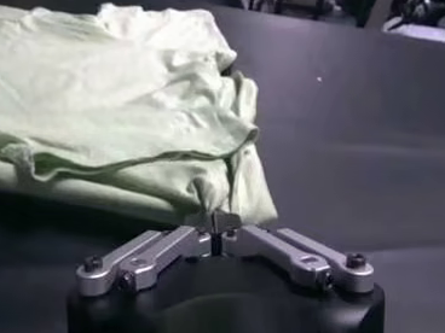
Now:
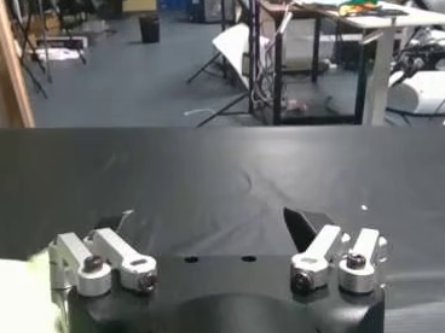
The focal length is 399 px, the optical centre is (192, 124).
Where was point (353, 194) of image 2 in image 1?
[313, 68]
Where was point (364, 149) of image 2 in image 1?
[336, 40]
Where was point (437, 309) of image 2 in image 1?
[356, 147]
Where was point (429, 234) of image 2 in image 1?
[371, 103]
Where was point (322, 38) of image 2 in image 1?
out of view
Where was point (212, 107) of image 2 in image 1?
hidden
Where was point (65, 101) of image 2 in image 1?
out of view
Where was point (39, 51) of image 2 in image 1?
out of view
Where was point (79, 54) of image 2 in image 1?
out of view
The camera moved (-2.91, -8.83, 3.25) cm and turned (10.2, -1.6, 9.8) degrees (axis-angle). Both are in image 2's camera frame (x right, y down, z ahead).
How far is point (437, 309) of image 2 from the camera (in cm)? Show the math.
Same point in image 1: (356, 147)
Lens distortion: small
Corrected for the turn = (356, 147) rotated by (-10.2, 1.6, -9.8) degrees = (380, 190)
Parallax in y = 190 − 309 = -119 px
Pixels from centre = 190 − 124 = 66 px
Depth = (focal length × move down − pixels from centre × move ahead) ÷ parallax = (399 × (-8.83) − 66 × 3.25) ÷ (-119) = (-3523.17 − 214.5) ÷ (-119) = -3737.67 ÷ (-119) = 31.4 cm
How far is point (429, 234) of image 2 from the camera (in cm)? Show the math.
Same point in image 1: (371, 103)
Lens distortion: small
Corrected for the turn = (371, 103) rotated by (-10.2, 1.6, -9.8) degrees = (384, 142)
Parallax in y = 142 − 234 = -92 px
Pixels from centre = 142 − 124 = 18 px
Depth = (focal length × move down − pixels from centre × move ahead) ÷ parallax = (399 × (-8.83) − 18 × 3.25) ÷ (-92) = (-3523.17 − 58.5) ÷ (-92) = -3581.67 ÷ (-92) = 38.9 cm
